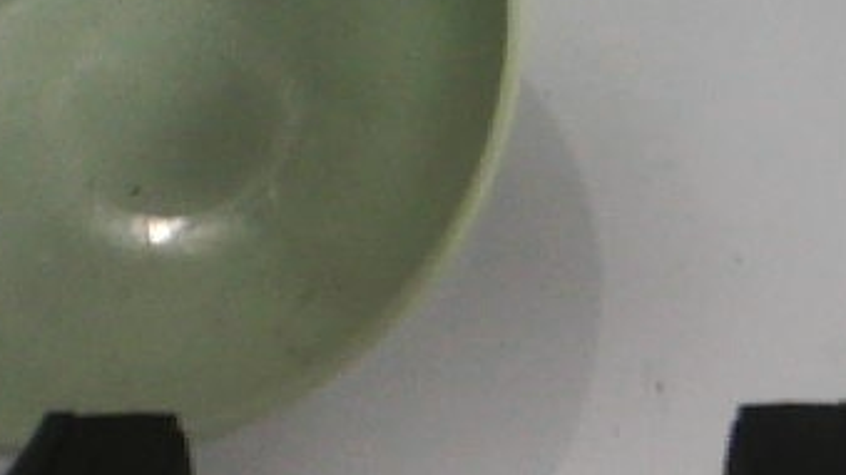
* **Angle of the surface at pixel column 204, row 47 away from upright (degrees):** 89
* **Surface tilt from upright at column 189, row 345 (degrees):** 67
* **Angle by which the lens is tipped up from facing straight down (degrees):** 6
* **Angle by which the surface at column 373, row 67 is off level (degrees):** 44
